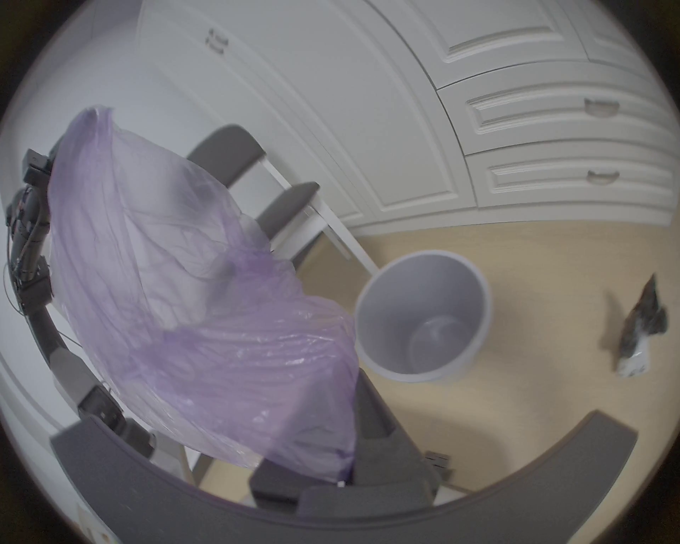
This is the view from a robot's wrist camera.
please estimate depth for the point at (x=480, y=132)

Approx. 300 mm.

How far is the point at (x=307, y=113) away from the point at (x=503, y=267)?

Approx. 753 mm.

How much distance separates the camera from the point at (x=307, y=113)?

Approx. 469 mm.

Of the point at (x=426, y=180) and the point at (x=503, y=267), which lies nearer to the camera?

The point at (x=503, y=267).

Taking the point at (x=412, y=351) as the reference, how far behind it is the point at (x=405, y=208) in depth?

Approx. 198 mm.

